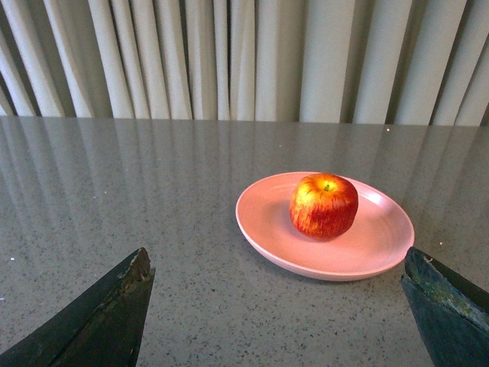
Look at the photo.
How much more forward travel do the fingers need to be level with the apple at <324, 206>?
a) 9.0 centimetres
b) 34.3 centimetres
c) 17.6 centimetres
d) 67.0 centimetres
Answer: c)
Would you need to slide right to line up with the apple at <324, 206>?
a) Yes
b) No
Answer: a)
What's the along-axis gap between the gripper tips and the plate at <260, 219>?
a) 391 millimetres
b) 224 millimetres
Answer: b)
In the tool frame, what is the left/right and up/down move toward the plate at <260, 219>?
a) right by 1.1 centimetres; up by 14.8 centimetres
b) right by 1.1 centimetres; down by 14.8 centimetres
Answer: b)
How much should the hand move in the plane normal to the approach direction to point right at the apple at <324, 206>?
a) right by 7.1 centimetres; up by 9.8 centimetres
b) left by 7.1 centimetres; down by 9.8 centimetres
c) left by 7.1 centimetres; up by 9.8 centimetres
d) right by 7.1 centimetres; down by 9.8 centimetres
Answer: d)
